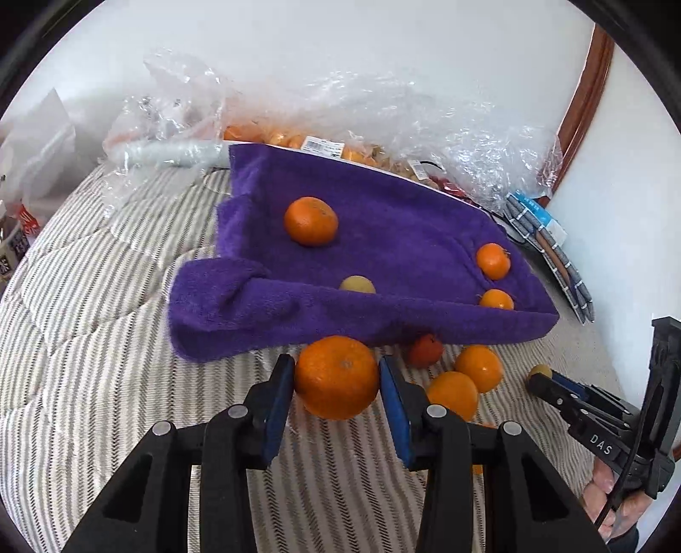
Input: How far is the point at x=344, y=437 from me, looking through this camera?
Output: approx. 4.8 in
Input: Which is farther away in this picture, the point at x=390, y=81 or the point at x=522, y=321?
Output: the point at x=390, y=81
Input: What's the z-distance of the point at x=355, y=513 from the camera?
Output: approx. 3.6 in
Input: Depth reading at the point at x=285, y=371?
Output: approx. 4.0 in
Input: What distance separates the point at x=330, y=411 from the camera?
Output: approx. 4.1 in
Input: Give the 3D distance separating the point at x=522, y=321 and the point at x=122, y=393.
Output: approx. 11.6 in
